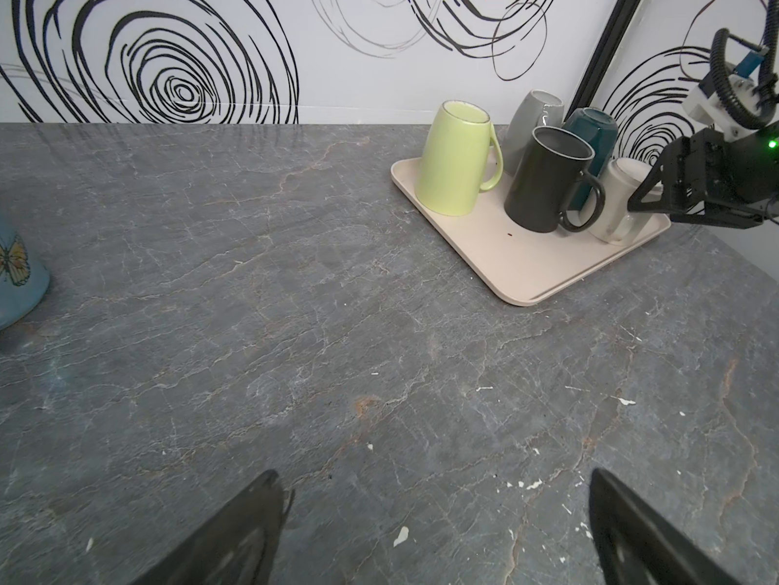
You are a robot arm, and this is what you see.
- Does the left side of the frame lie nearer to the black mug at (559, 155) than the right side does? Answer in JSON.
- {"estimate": "no"}
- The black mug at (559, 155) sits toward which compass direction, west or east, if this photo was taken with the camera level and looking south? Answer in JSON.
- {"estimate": "west"}
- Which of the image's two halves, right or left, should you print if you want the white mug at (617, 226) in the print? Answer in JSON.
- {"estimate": "right"}
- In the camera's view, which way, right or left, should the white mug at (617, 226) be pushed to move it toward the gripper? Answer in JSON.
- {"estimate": "left"}
